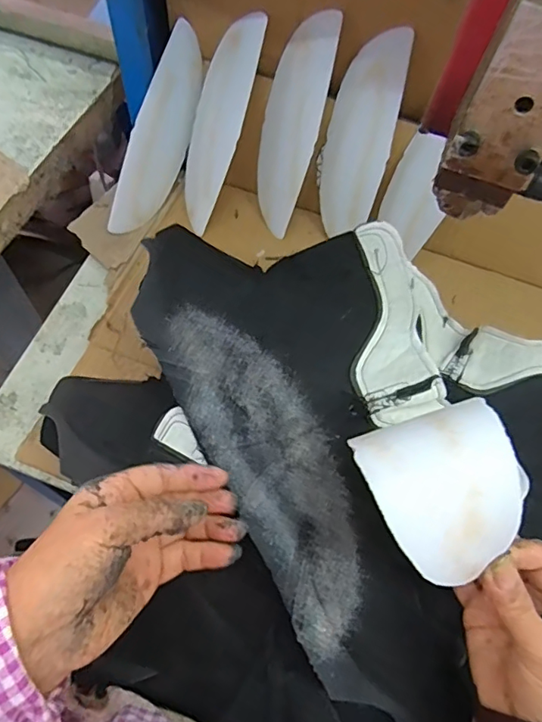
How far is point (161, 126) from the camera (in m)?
0.552
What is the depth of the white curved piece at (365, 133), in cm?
52.3
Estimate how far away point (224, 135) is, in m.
0.535
